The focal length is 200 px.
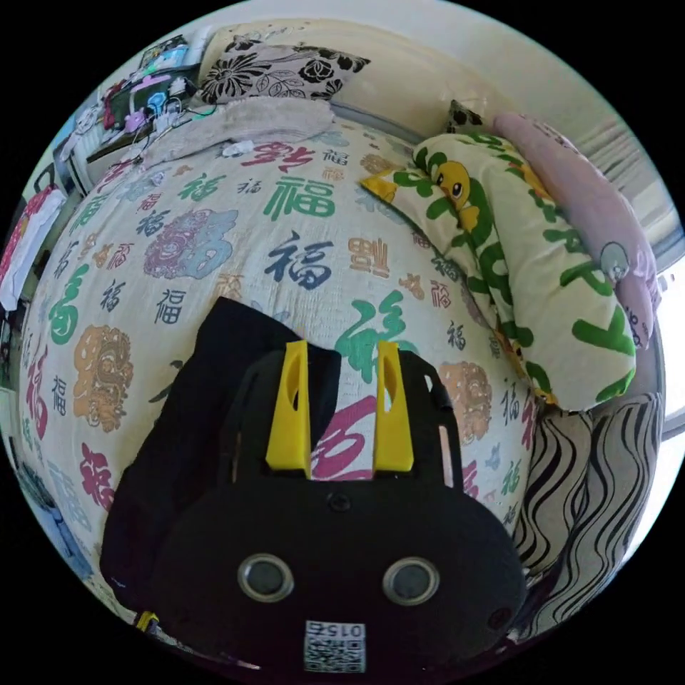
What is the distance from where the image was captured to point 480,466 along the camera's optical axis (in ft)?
0.930

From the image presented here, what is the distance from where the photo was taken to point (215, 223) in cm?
24.3

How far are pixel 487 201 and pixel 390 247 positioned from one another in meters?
0.227

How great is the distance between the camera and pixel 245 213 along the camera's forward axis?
0.260 metres

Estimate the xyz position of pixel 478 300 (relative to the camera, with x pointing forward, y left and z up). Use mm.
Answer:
(355, -279, 101)

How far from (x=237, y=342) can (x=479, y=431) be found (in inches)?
16.10

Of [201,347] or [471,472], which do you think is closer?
[201,347]

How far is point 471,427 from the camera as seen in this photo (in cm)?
29.2

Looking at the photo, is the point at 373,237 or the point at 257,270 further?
the point at 373,237

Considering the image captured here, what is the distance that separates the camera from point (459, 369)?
0.309 metres

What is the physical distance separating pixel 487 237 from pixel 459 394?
0.994 ft

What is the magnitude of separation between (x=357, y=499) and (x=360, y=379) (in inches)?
7.99

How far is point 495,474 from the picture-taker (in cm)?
29.5

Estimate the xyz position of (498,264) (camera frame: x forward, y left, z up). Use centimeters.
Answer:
(30.1, -30.0, 16.4)

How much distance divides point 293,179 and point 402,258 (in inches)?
10.34

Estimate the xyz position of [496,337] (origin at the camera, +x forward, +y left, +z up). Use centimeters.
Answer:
(36.7, -33.5, 2.5)

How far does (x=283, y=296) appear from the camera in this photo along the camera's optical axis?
0.805 ft

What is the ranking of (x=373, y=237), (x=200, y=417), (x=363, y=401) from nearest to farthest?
(x=200, y=417)
(x=363, y=401)
(x=373, y=237)

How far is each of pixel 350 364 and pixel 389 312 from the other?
0.332 feet

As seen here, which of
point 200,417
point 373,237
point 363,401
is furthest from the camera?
point 373,237

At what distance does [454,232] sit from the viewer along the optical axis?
0.326m

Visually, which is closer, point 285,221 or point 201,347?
point 201,347

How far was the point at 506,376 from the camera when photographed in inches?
13.94
